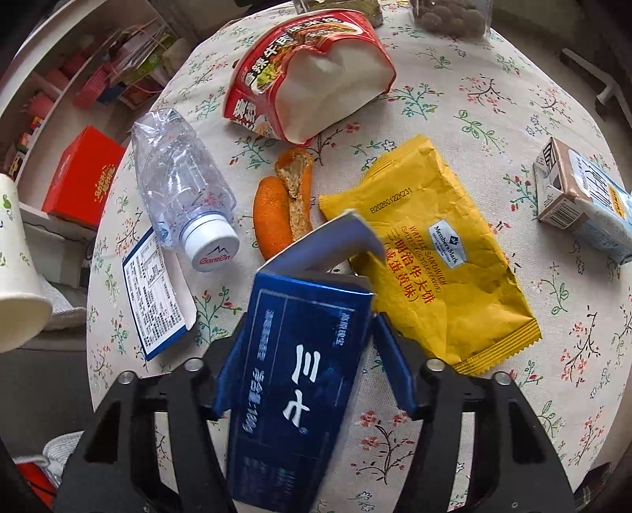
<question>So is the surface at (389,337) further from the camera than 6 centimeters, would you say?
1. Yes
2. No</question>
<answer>1. Yes</answer>
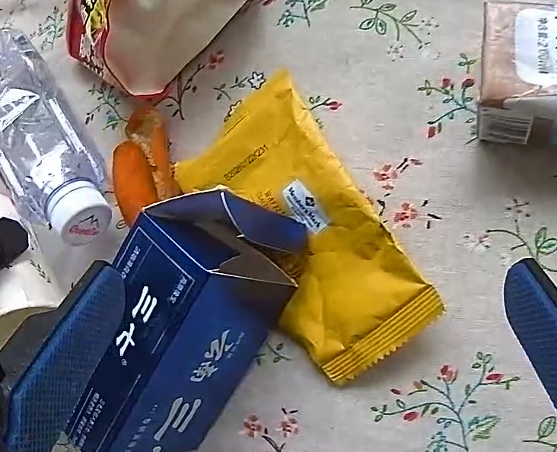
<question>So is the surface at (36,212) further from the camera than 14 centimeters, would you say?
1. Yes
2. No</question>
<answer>1. Yes</answer>
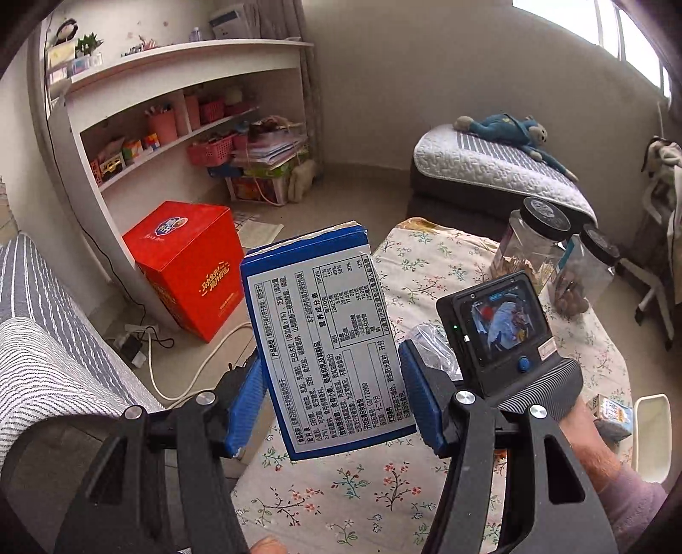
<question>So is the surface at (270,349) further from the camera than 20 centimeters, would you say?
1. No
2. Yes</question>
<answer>1. No</answer>
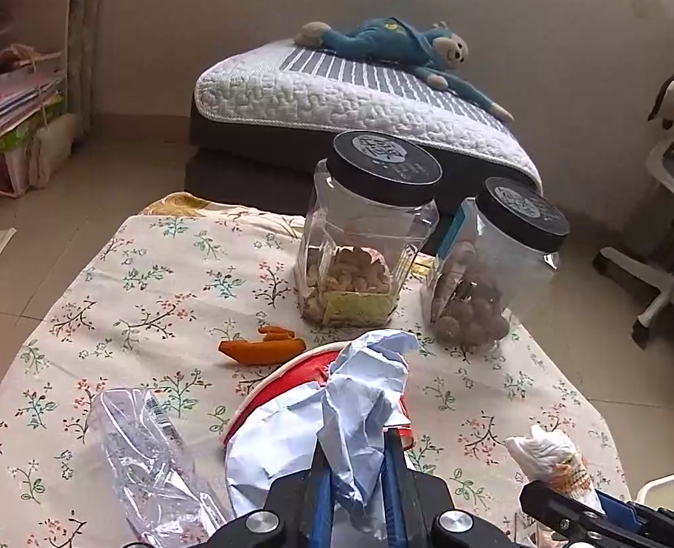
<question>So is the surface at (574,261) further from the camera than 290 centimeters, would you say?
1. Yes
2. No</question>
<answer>2. No</answer>
